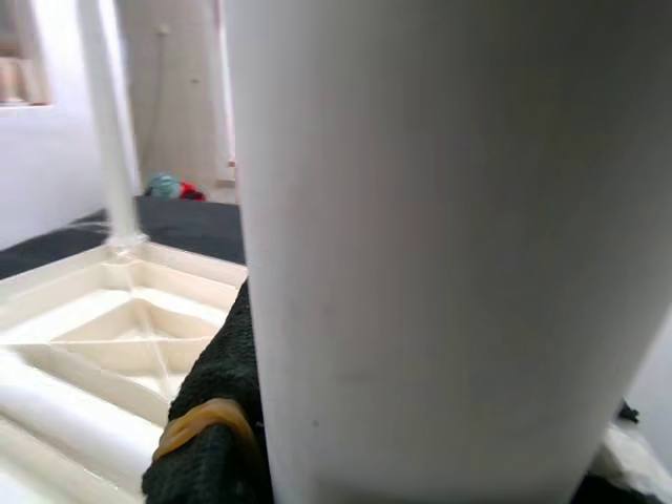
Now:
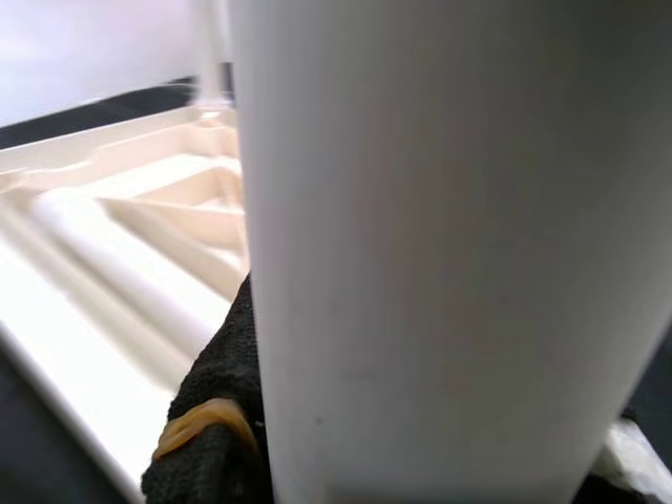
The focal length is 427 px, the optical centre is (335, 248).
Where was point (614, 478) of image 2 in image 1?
on the gripper
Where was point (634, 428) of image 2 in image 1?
on the gripper
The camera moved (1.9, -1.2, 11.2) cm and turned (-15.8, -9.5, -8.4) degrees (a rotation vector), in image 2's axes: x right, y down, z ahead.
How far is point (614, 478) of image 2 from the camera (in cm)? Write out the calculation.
Same point in image 1: it moves with the camera, so can't triangulate
Depth by eye ≈ 6.5 cm
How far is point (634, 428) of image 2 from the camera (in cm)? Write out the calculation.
Same point in image 1: it moves with the camera, so can't triangulate
Depth by eye ≈ 6.8 cm
